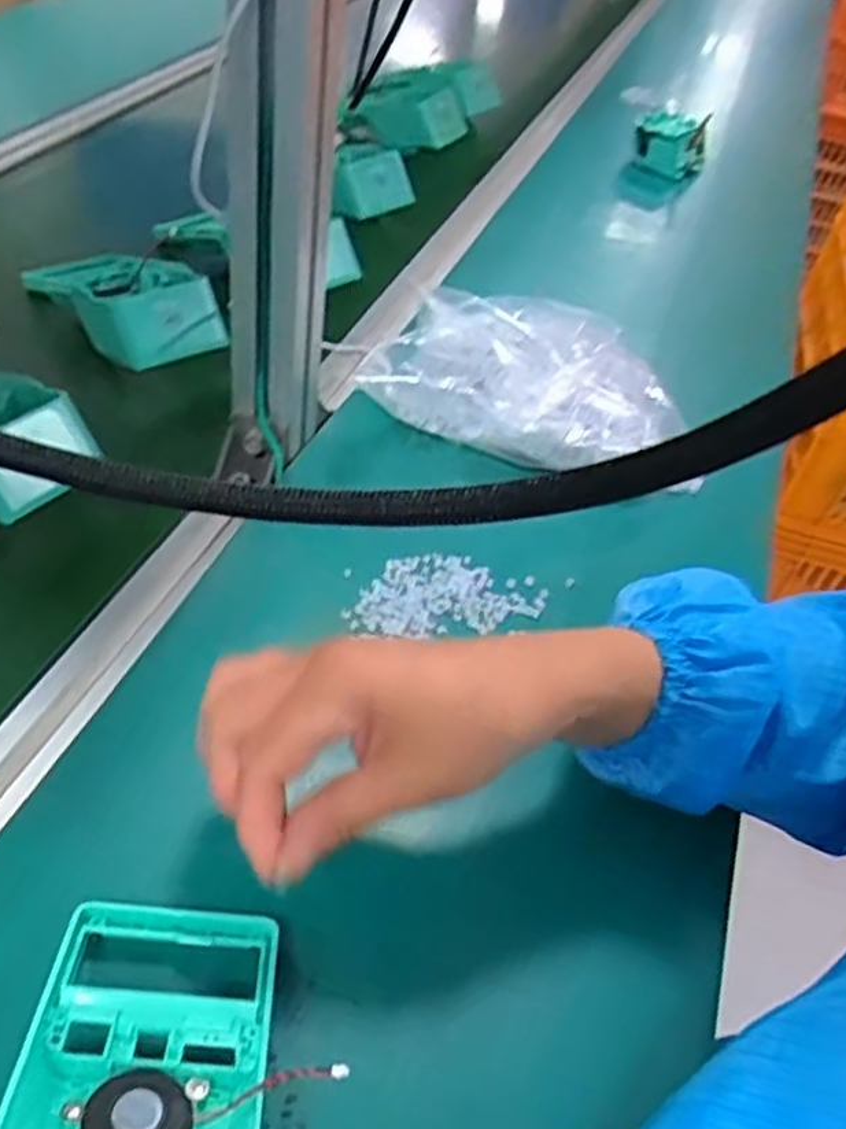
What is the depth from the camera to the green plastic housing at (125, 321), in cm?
62.5
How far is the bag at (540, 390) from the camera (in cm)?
58.2
